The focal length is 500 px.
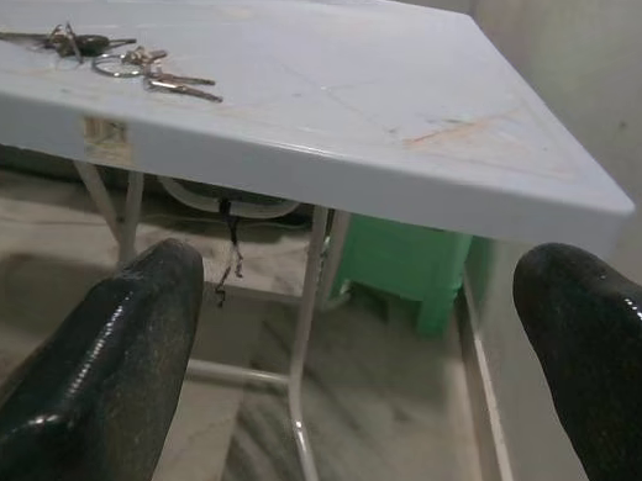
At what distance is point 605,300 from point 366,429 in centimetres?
102.8

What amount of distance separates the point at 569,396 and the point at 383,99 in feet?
1.349

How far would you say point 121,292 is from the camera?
73 mm

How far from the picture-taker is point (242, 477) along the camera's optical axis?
0.913 meters

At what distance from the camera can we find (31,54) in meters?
0.407

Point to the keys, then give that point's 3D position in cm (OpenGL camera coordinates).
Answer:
[112,56], at (-17.9, 15.9, -43.0)

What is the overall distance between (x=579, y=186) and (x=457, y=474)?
30.87 inches

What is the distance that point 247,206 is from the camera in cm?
92.2

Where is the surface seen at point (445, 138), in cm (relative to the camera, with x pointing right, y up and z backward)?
(10.0, 8.3, -40.9)

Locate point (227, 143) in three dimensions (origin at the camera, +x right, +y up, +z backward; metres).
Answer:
(-0.065, 0.067, -0.350)

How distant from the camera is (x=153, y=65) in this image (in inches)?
16.94

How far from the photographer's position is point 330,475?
94.2cm

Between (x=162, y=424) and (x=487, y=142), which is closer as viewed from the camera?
(x=162, y=424)

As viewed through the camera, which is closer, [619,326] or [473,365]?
[619,326]

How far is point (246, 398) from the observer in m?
1.043

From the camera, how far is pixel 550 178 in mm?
381

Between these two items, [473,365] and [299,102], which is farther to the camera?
[473,365]

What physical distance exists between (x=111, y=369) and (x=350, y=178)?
0.301m

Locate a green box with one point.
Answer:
(408, 260)
